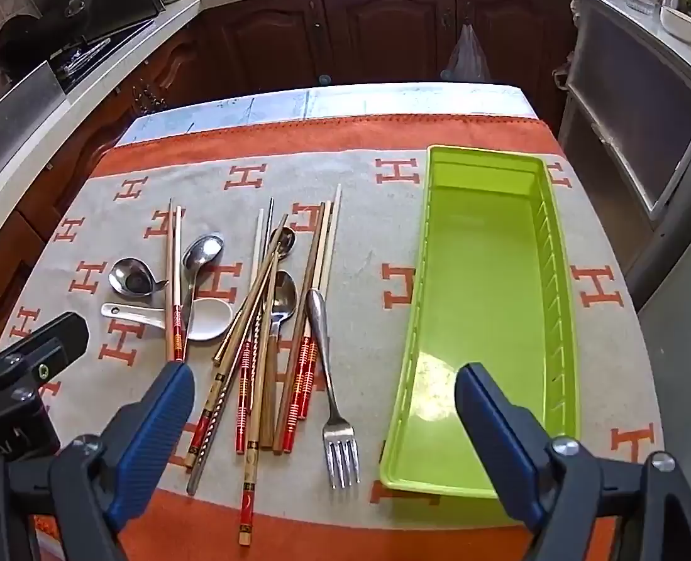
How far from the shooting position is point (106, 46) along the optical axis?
68.5 centimetres

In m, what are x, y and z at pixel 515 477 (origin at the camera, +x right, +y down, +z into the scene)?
(0.042, 0.048, 0.078)

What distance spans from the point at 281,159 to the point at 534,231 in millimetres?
293

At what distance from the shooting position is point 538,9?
776 mm

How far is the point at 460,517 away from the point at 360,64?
3.658 feet

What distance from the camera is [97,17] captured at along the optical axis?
2.408 ft

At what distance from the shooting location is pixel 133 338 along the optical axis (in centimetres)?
31.4

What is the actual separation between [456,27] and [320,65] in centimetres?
41.7

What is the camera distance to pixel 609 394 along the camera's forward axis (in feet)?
0.78

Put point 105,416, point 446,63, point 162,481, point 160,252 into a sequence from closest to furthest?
point 162,481, point 105,416, point 160,252, point 446,63

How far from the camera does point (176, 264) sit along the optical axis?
347 millimetres

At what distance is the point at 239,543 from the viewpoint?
0.686ft

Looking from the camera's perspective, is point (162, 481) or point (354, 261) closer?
point (162, 481)

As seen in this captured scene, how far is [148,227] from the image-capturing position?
1.313 feet

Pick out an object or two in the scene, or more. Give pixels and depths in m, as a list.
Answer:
- orange-and-beige H-pattern cloth (486,131): 0.431 m
- fork (332,382): 0.274 m
- lime-green tray (558,269): 0.267 m

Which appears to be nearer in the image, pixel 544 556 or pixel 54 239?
pixel 544 556

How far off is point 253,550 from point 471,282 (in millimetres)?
265

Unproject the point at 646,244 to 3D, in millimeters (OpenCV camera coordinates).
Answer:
(658, -69, 646)
